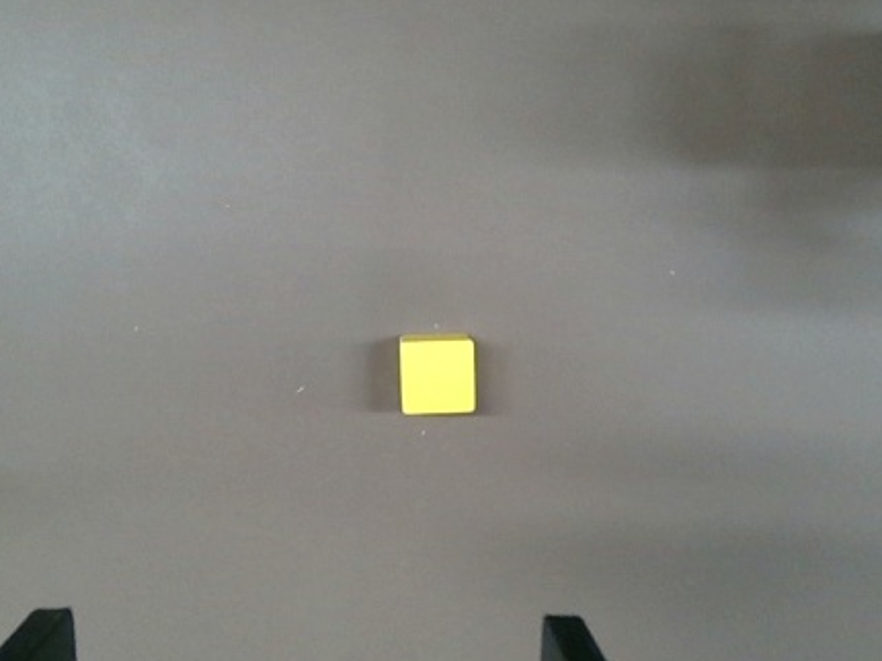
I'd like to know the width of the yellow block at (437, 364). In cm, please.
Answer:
5.1 cm
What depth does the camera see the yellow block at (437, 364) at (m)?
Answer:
0.551 m
